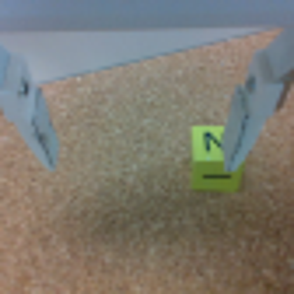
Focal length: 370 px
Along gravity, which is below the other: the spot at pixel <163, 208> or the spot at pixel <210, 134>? The spot at pixel <163, 208>.
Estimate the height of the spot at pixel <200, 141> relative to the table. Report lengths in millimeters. 35 mm.
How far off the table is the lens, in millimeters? 232 mm.
